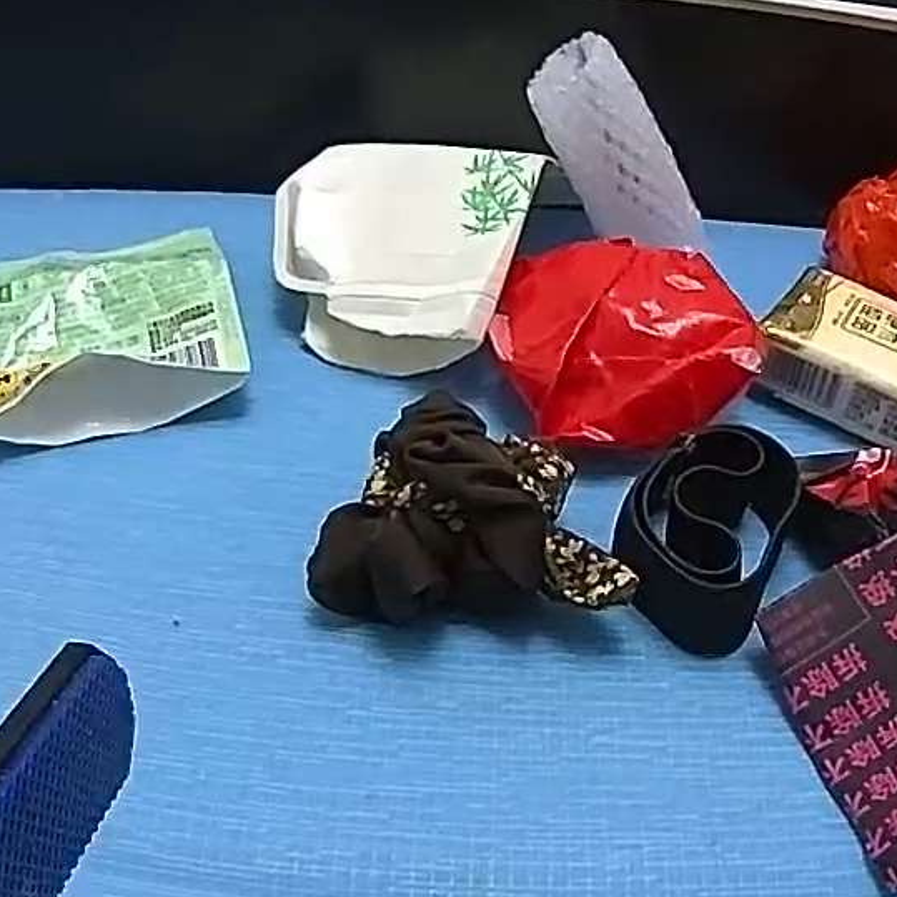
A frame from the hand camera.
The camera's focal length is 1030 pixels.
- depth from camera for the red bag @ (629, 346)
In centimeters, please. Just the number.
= 29.8
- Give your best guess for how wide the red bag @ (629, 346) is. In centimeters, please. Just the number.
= 8.0
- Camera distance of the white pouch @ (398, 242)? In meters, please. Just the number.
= 0.328
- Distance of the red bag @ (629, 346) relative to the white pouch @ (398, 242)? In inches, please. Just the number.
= 3.3
